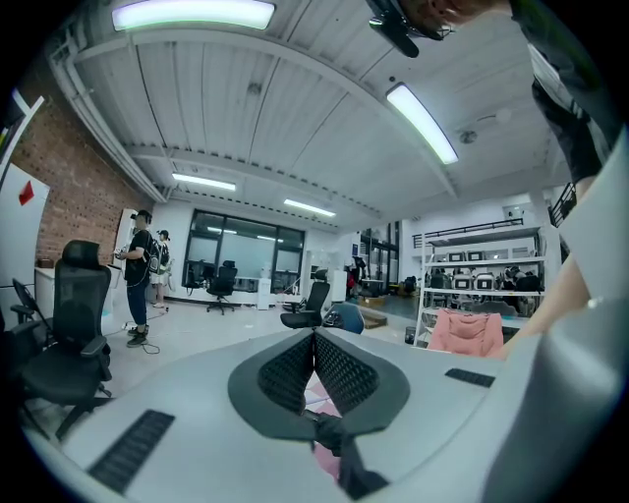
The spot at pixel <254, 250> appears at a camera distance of 434.4 cm.
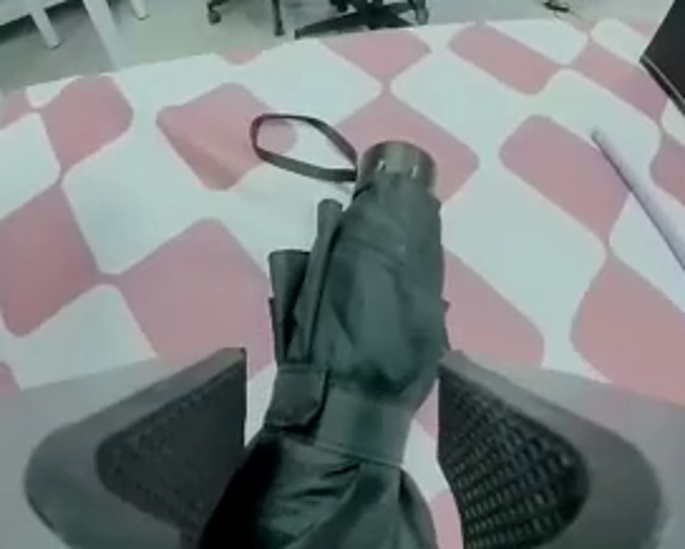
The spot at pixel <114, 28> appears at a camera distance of 96.5 cm.
